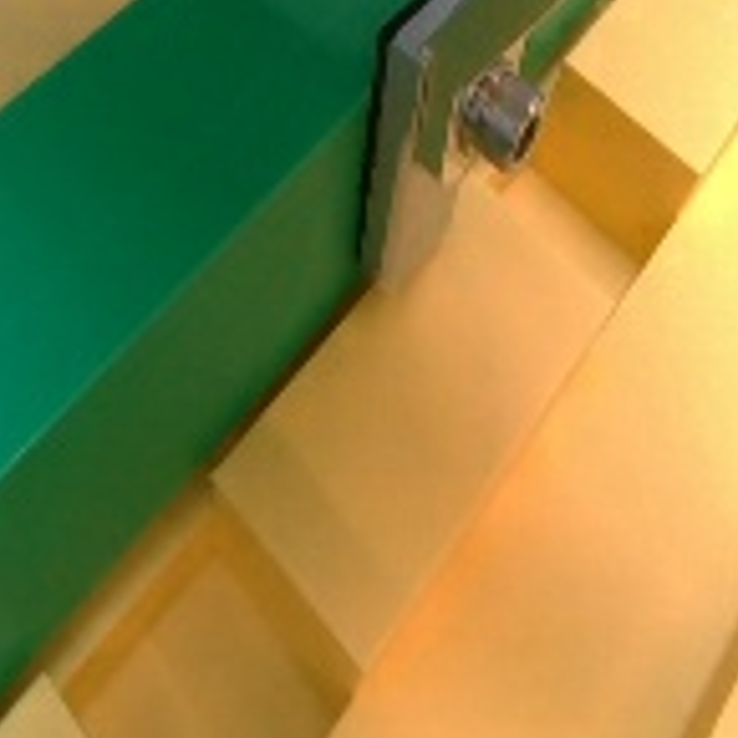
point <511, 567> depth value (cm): 13.9
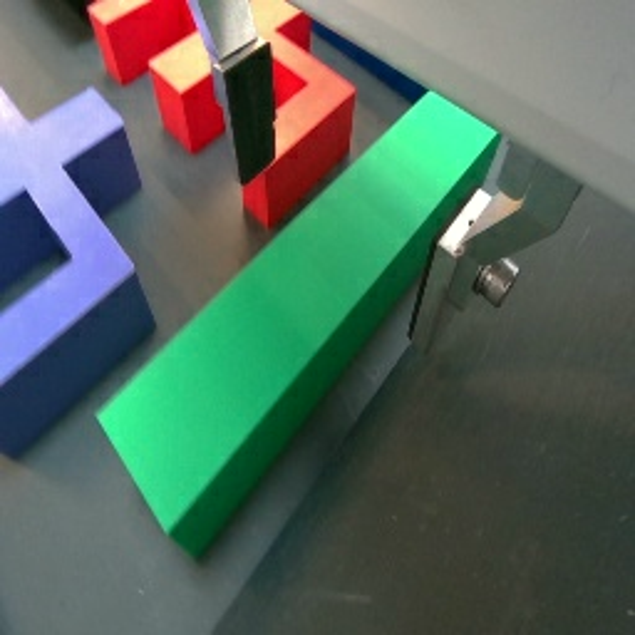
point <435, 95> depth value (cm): 19.2
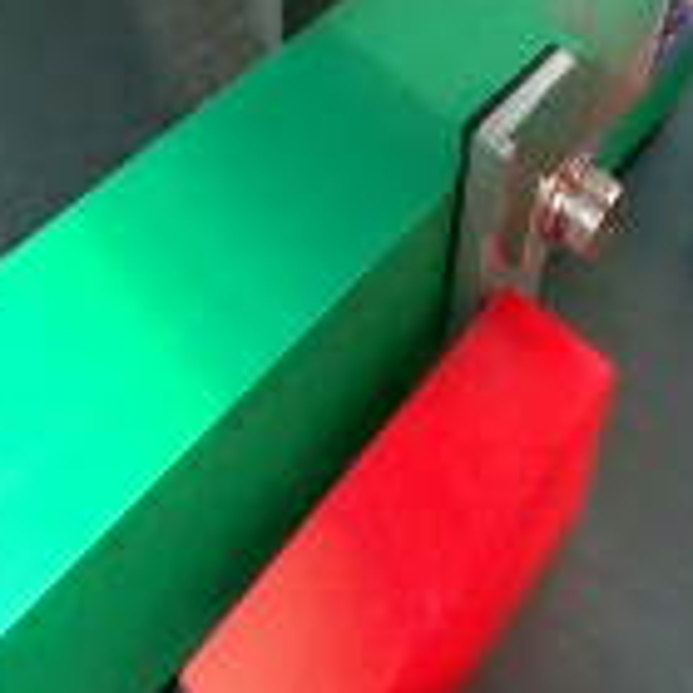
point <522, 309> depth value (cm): 13.0
